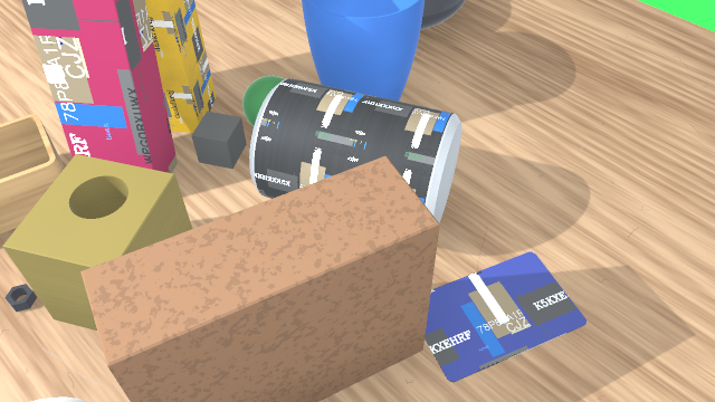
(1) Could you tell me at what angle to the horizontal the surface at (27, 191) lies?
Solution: 90 deg
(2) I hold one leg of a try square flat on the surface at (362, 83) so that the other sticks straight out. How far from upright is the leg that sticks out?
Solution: 81 deg
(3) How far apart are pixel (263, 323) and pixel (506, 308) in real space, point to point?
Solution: 16.1 centimeters
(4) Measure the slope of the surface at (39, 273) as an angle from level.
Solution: 90 deg
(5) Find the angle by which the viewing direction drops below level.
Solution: 49 deg
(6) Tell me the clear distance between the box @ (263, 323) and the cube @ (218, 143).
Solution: 13.0 centimeters
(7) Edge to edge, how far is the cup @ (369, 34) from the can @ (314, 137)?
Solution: 2.6 centimeters
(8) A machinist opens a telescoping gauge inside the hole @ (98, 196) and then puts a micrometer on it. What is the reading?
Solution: 2.9 centimeters
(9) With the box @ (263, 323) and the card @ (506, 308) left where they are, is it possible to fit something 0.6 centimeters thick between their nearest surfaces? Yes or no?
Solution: no
